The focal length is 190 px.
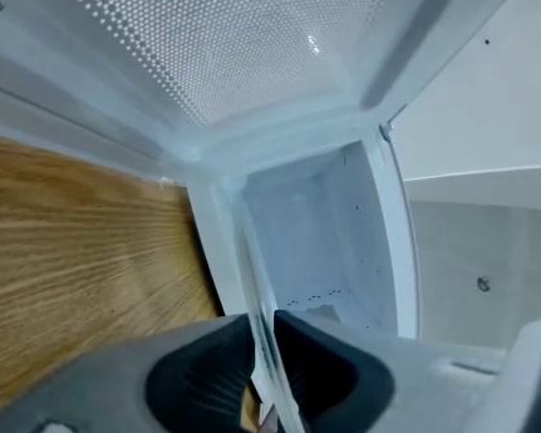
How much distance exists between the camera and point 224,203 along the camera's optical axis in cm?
21.7

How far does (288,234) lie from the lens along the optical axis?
0.450 metres

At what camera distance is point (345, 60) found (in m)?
0.090

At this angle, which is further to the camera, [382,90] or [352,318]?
[352,318]

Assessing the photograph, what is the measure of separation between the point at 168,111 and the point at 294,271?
42.5 centimetres

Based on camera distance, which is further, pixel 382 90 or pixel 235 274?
pixel 235 274

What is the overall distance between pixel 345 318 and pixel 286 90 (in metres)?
0.361

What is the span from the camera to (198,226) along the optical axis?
0.201 meters

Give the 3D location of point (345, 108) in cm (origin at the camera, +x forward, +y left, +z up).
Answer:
(13.9, -6.2, 8.9)

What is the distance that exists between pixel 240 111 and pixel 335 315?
14.49 inches

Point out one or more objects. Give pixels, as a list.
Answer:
- clear glass turntable plate (256, 283)

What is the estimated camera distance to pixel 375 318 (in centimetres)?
27.0

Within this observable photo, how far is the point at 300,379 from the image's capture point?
82mm

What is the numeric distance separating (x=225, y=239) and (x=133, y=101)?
155 millimetres

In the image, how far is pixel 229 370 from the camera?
0.079 metres

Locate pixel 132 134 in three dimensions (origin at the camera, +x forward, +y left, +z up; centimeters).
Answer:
(9.4, 8.3, 5.0)

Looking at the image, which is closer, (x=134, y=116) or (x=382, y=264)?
(x=134, y=116)

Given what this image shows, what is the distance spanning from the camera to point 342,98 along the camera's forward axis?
12.7 cm
